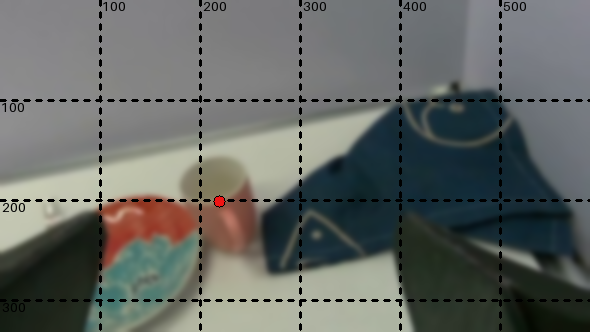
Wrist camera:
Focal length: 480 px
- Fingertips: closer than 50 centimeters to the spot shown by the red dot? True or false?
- True.
